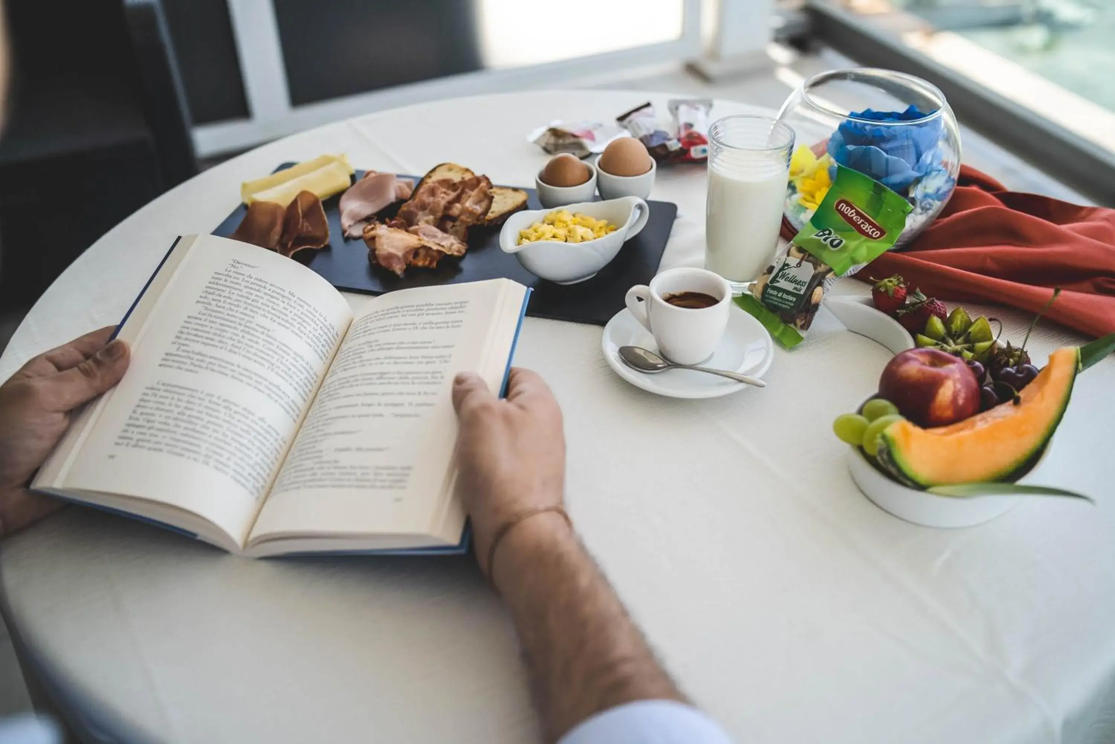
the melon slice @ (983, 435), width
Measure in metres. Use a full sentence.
From the image, the width of the melon slice @ (983, 435) is estimated at 0.045 m.
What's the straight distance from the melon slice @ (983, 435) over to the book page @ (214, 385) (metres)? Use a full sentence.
From the melon slice @ (983, 435) to the book page @ (214, 385) it is 0.508 m.
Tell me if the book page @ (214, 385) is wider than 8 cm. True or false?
True.
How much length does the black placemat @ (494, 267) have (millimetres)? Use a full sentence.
The longest visible dimension of the black placemat @ (494, 267) is 392 mm.
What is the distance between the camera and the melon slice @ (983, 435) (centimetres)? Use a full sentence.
The camera sees the melon slice @ (983, 435) at a depth of 74.6 cm.
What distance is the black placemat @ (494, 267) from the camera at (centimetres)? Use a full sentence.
From the lens, the black placemat @ (494, 267) is about 106.1 cm away.
